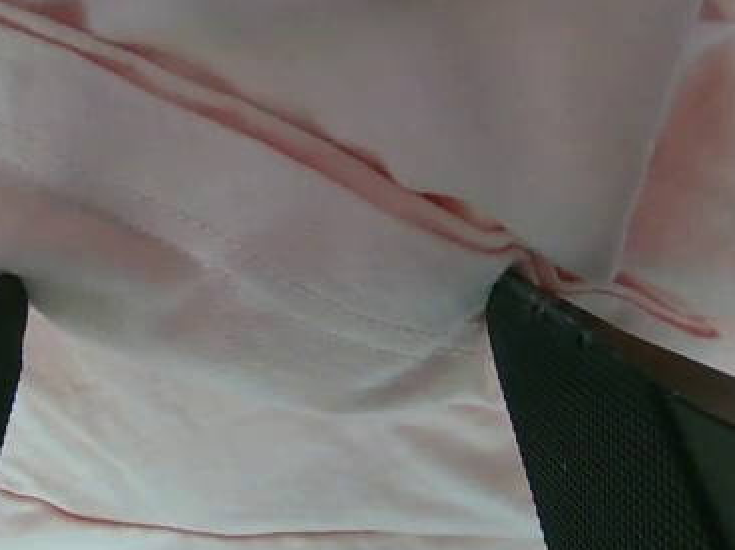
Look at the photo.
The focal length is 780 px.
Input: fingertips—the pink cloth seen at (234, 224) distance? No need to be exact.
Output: It measures 2 centimeters.
